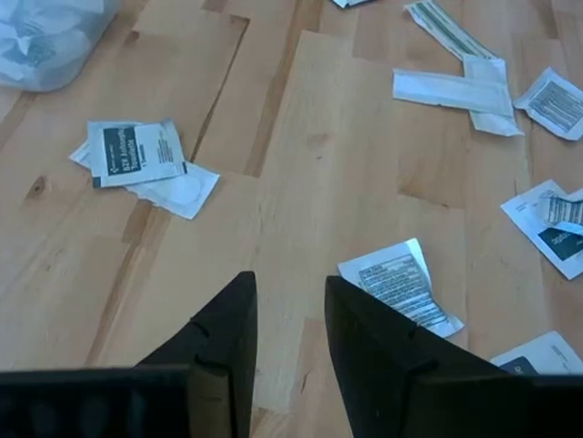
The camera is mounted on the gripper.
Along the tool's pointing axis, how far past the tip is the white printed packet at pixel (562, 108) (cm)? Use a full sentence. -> Measured along the approach axis, the fingertips are short of the white printed packet at pixel (562, 108) by 21.2 cm.
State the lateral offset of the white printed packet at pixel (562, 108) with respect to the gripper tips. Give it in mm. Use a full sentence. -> The left-right offset of the white printed packet at pixel (562, 108) with respect to the end effector is 220 mm to the right.
